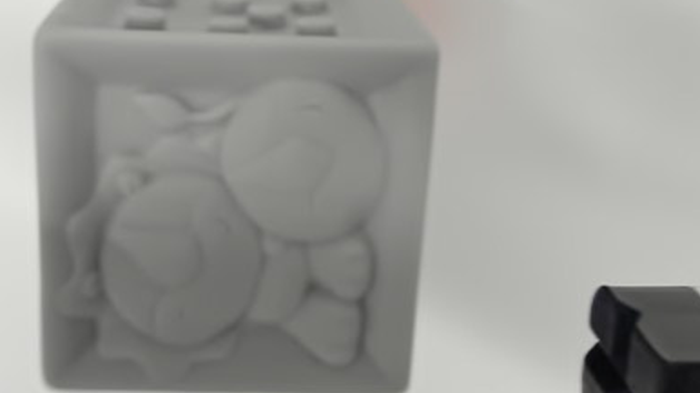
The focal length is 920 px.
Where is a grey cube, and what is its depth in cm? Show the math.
Pixel: (234, 111)
Opposite edges: (40, 172), (424, 179)
Size in the image = √((424 - 40)² + (179 - 172)²) = 384 px
Real size ≈ 5.2 cm
Distance = focal length × real size / size in the image = 920 × 5.2 / 384 = 12.5 cm
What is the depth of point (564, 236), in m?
0.24
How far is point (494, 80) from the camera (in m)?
0.23
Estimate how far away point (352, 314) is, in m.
0.13
